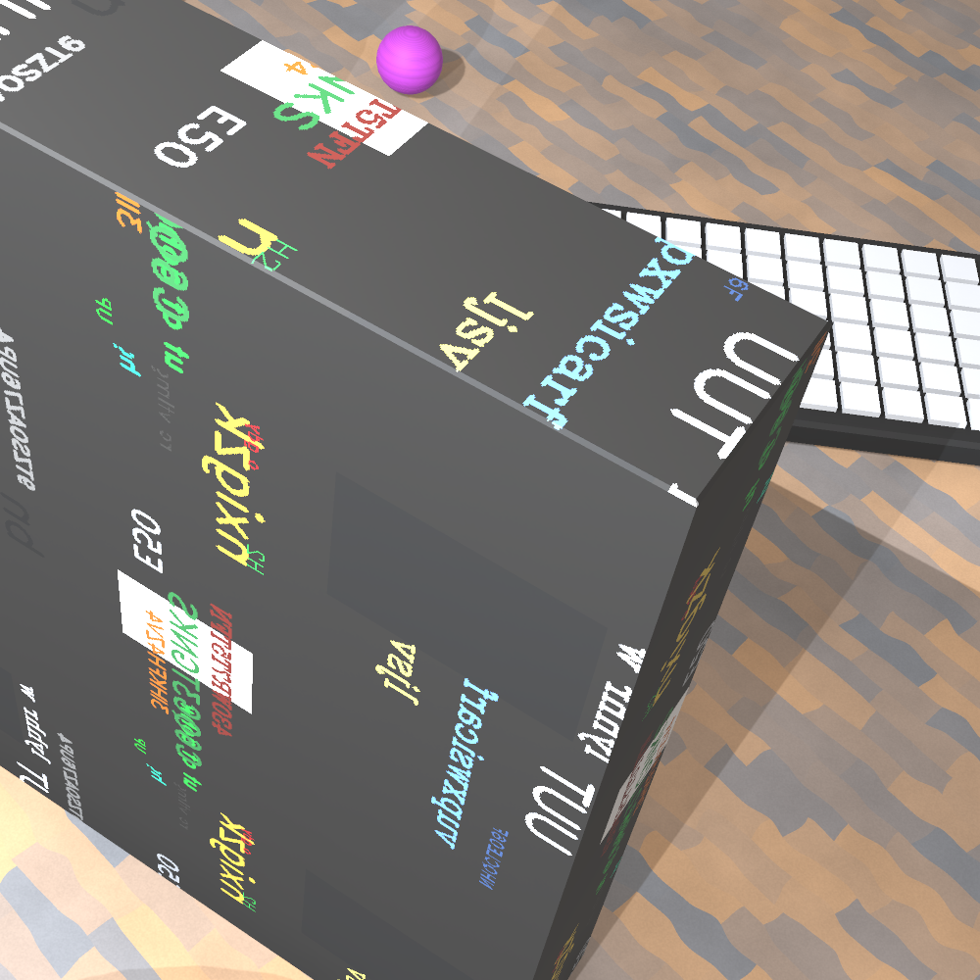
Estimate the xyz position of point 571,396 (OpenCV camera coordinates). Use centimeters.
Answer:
(1.5, -1.7, 29.0)

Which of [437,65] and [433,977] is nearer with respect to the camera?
[433,977]

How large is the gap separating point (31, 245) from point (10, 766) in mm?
261

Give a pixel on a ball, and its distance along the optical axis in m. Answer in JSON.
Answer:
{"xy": [410, 60], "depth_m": 0.797}

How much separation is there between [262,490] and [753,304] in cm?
11.4

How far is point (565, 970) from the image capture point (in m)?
0.504

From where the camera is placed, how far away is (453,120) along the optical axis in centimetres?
81.4

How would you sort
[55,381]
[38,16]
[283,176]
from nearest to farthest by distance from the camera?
[283,176], [38,16], [55,381]

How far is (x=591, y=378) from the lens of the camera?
0.293 meters

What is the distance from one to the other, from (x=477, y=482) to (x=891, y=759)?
13.54 inches

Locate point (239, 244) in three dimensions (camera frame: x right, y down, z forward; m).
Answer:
(-0.048, -0.047, 0.305)

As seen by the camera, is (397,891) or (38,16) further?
(397,891)

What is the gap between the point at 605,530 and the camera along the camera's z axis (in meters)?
0.295

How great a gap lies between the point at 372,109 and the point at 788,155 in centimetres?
53.2

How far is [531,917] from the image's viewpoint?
40.7 centimetres

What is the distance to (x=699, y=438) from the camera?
287mm

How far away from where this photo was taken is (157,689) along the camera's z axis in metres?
0.443

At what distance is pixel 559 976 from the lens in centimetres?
49.3
